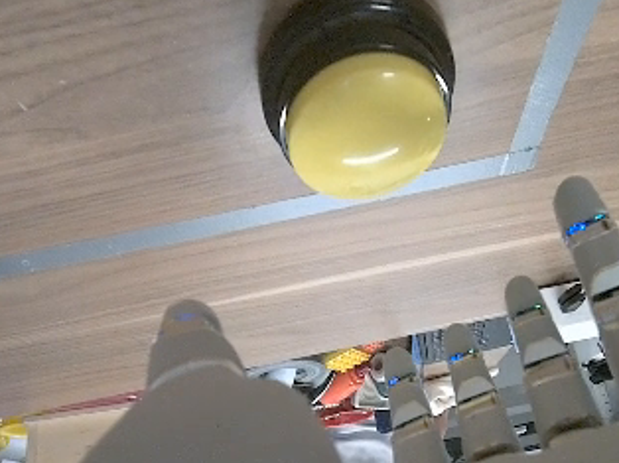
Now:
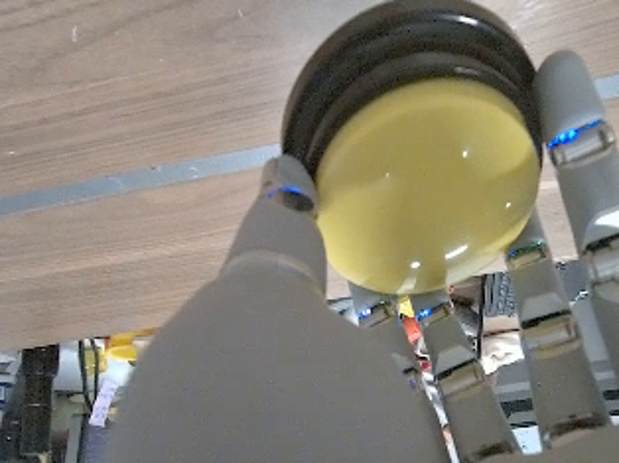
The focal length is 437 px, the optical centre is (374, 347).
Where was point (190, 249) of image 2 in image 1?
[55, 336]
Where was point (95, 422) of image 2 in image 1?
out of view
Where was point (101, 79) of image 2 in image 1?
out of view
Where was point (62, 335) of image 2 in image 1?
out of view
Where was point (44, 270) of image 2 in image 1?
out of view
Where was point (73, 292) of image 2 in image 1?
out of view
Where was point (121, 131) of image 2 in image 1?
out of view
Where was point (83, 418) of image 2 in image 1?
out of view
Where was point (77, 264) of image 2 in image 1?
out of view
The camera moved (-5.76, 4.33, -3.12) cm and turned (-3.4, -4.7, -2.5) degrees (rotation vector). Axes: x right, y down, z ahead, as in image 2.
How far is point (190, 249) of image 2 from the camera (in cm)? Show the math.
In image 1: (55, 336)
Lens distortion: small, but non-square pixels can throw off triangulation
Estimated depth ≈ 40.6 cm
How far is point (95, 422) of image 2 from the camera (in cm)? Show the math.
In image 1: out of view, so can't triangulate
Estimated depth ≈ 79.8 cm
